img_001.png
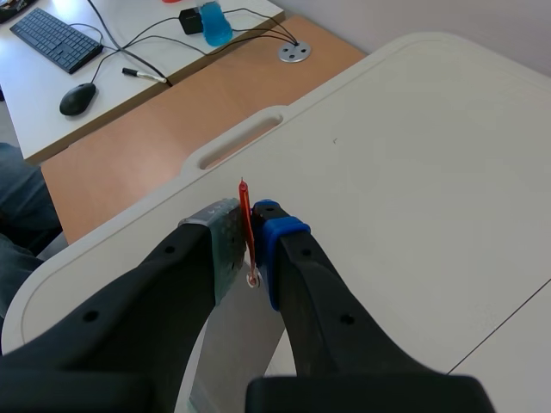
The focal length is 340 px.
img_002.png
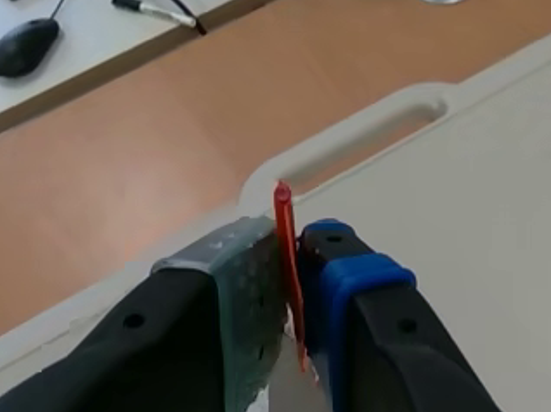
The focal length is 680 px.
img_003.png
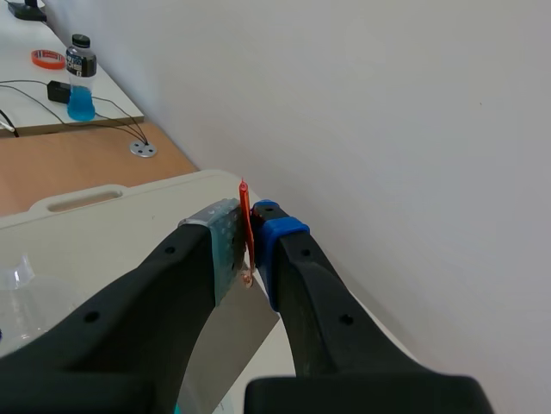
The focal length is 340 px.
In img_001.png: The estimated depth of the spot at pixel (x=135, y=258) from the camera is 0.297 metres.
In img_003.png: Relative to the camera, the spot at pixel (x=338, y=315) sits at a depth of 0.066 metres.
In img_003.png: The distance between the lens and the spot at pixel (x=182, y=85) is 0.914 metres.
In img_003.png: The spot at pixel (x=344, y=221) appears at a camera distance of 0.684 metres.
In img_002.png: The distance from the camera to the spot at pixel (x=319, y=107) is 0.708 metres.
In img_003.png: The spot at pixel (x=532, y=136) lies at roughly 0.445 metres from the camera.
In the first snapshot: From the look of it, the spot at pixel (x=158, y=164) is 0.657 metres from the camera.
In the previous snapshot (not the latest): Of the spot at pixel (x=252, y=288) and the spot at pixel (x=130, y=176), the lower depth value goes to the spot at pixel (x=252, y=288).
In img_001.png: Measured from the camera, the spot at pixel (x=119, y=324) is 0.063 metres away.
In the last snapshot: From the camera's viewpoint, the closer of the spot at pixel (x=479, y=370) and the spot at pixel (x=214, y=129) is the spot at pixel (x=479, y=370).
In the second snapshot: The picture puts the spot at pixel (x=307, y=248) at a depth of 0.120 metres.
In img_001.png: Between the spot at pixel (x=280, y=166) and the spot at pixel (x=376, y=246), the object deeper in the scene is the spot at pixel (x=280, y=166).
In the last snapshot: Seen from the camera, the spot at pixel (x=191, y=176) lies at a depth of 0.613 metres.
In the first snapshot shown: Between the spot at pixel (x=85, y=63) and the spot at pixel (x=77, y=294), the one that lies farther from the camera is the spot at pixel (x=85, y=63).
